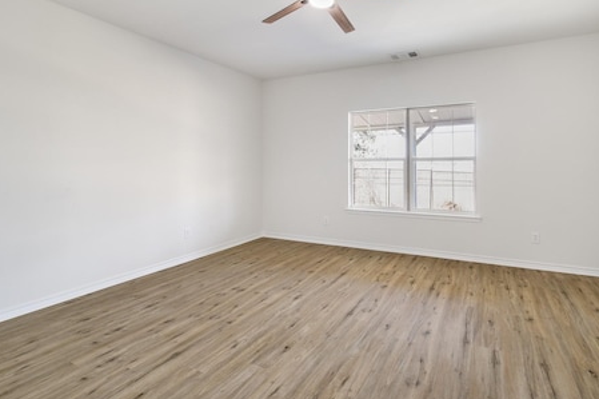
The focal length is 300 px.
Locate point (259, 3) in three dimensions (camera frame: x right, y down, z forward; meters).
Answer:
(-0.34, -1.82, 2.68)

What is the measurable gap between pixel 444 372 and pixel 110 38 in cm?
433

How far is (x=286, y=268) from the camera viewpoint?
12.8ft

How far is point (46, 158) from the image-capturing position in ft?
10.4

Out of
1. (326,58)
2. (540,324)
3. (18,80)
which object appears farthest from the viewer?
(326,58)

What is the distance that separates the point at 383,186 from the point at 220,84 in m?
2.93

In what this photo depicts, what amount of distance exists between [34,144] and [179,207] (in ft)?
5.18

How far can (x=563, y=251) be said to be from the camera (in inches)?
125

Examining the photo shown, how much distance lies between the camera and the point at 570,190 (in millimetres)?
3062

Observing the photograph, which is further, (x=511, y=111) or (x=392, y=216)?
(x=392, y=216)

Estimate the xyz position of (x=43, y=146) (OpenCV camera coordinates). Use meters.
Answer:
(-2.26, -0.52, 3.13)

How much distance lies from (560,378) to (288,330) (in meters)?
1.81

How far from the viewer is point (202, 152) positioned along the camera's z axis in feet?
14.9

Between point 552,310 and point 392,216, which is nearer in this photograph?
point 552,310

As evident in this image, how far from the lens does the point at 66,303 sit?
10.9 ft

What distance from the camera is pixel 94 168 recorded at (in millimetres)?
3484

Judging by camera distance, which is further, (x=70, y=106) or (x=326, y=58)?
(x=326, y=58)

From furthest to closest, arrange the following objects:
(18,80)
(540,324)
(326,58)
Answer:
(326,58) → (18,80) → (540,324)

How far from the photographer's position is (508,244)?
3.49 metres

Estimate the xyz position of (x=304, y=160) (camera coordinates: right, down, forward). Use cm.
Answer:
(15, -68, 509)

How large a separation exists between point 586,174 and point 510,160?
0.80m

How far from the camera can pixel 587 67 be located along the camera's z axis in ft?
9.18

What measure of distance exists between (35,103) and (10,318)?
1835mm
